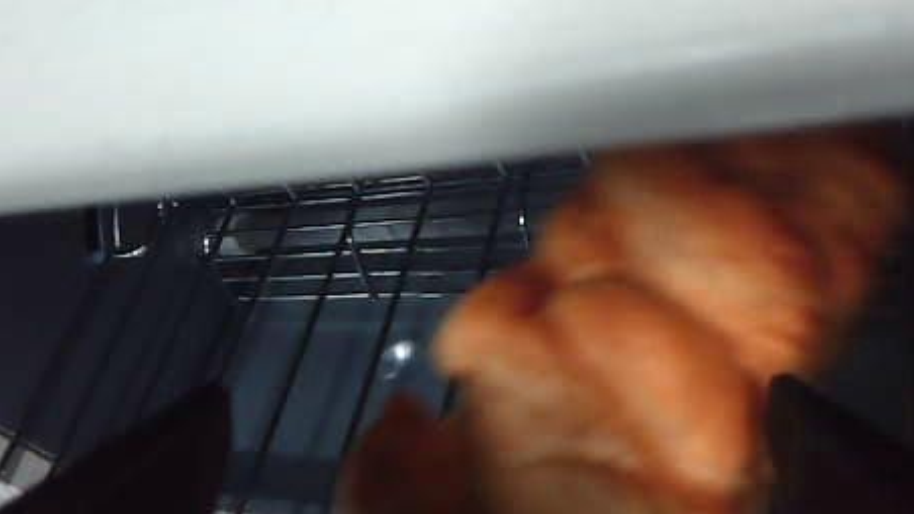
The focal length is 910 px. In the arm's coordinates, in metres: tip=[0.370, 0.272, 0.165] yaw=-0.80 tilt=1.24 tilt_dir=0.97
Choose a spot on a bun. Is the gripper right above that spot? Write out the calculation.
Bun: at (644, 393)
Where the gripper would land: (547, 452)
Gap right in the image ≈ 0.016 m
Gap up in the image ≈ 0.005 m
Image right, in the arm's axes = (cos(yaw), sin(yaw)) = (cos(-0.80), sin(-0.80)) = (0.697, -0.717)
Image up, in the arm's axes = (-sin(yaw), cos(yaw)) = (0.717, 0.697)
Move = gap right × image right + gap up × image up = 0.016 × (0.697, -0.717) + 0.005 × (0.717, 0.697) = (0.015, -0.008) m
New position = tip + move = (0.370, 0.272) + (0.015, -0.008) = (0.385, 0.264) m
Distance to move = √(0.015² + (-0.008)²) = 0.017 m
Lined up (within 0.02 m)? 0.017 < 0.02, so yes
